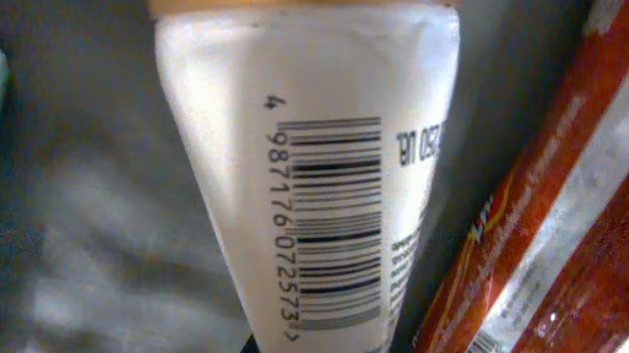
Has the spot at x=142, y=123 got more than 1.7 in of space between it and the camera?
Yes
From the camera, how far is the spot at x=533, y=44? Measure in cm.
9.5
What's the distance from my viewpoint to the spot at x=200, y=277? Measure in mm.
120
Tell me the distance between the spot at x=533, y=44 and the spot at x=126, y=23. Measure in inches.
3.9
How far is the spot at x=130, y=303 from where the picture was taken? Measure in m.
0.123
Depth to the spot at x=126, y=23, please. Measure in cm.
9.4
